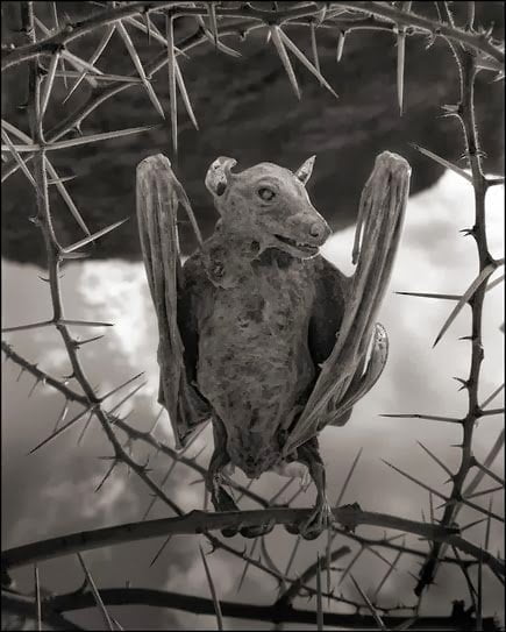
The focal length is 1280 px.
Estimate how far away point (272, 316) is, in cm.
50.3
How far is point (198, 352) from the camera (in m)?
0.52
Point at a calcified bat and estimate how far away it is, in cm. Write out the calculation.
Pixel: (266, 316)
Edges: (263, 532), (270, 165)
Apparent size = √((270 - 263)² + (532 - 165)²) = 367 px
True size ≈ 14.5 cm
Distance from the camera = focal length · true size / apparent size = 1280 · 14.5 / 367 = 50.6 cm
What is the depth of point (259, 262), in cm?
50.5
